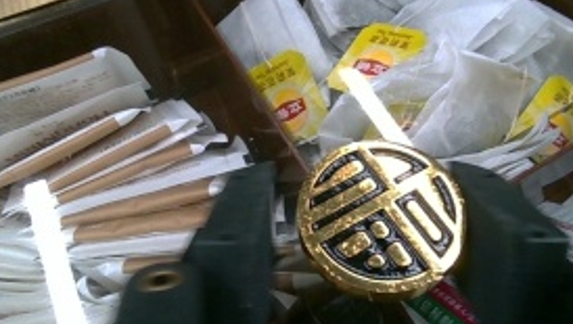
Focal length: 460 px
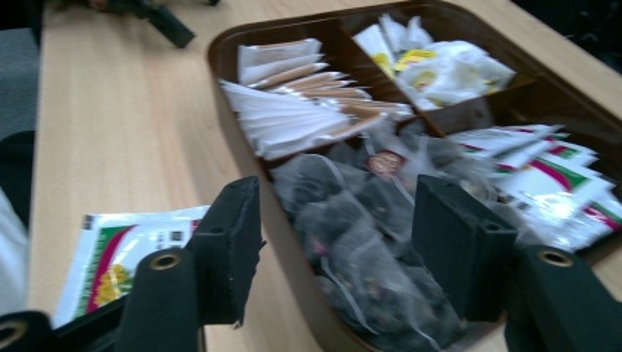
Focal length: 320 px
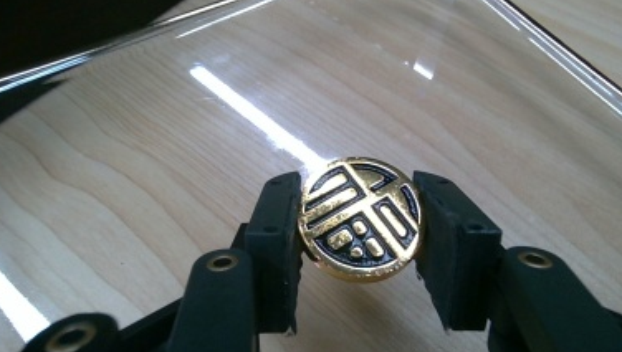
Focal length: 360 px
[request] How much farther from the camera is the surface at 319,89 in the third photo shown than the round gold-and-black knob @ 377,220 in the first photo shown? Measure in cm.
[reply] 9.4 cm
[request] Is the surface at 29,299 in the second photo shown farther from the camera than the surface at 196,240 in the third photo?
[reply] yes
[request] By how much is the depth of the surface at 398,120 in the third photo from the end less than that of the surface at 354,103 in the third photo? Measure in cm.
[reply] 2.9 cm
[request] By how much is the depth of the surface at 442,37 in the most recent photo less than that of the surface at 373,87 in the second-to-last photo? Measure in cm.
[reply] 7.3 cm
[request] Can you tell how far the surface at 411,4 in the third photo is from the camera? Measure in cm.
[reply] 20.3 cm
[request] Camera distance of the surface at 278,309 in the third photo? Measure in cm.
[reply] 7.4 cm
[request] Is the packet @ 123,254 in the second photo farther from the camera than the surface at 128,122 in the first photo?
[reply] yes
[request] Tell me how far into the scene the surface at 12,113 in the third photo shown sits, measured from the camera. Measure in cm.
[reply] 17.0 cm
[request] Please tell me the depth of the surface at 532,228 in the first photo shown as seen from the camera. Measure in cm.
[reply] 6.8 cm
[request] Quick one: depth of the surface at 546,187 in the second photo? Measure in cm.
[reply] 20.6 cm
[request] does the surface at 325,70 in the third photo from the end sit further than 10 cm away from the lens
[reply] yes
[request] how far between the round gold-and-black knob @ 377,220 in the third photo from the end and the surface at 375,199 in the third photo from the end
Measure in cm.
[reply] 0.4 cm
